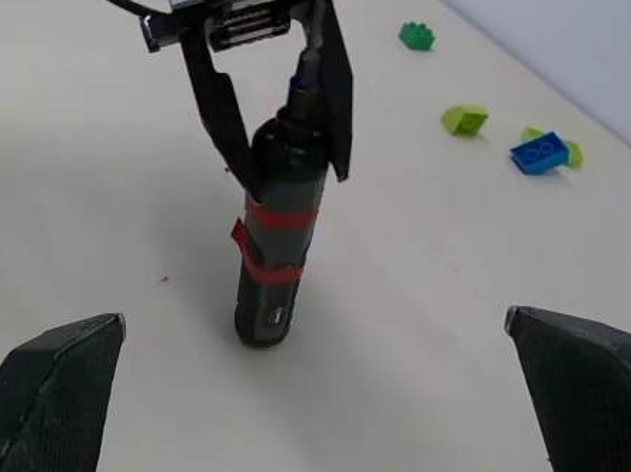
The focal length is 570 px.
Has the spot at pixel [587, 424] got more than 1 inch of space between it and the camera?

Yes

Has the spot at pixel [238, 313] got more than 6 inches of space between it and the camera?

Yes

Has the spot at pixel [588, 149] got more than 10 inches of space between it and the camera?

Yes

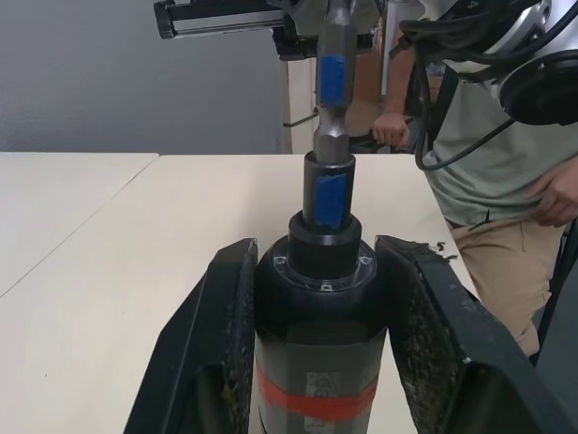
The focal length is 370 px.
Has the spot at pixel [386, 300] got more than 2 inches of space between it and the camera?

Yes

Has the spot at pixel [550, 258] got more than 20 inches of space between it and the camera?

Yes

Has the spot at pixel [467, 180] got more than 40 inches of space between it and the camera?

No

